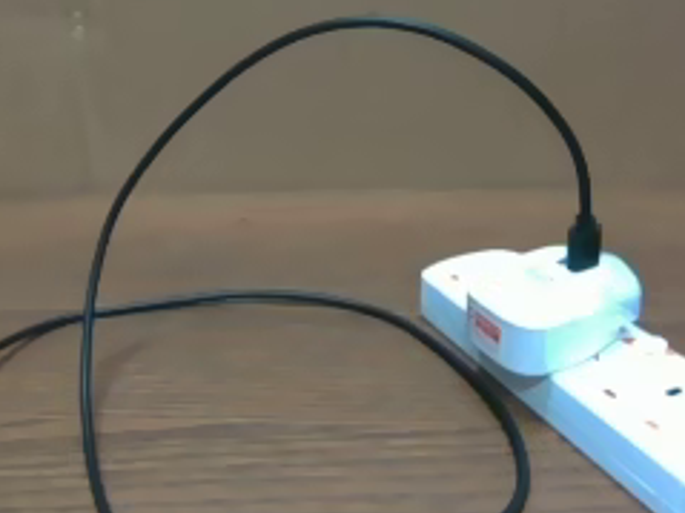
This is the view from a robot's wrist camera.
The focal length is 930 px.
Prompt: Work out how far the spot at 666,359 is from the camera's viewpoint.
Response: 410 millimeters

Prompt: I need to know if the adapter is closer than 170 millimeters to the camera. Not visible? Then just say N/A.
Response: No

